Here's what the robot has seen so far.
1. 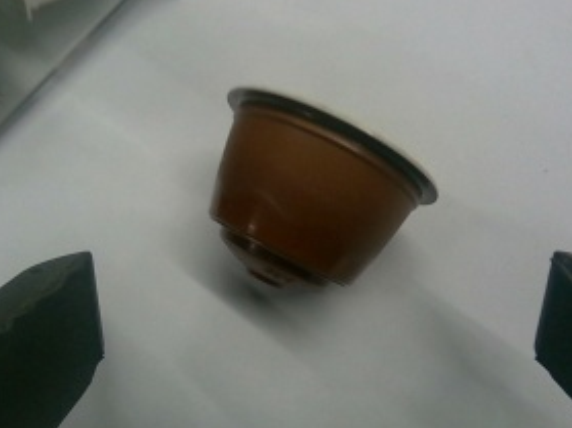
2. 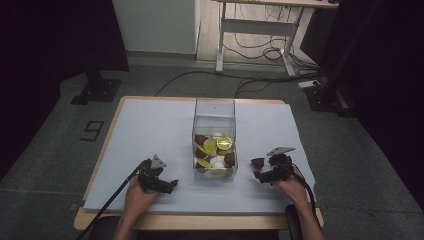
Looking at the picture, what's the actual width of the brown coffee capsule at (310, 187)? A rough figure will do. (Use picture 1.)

Best guess: 0.04 metres.

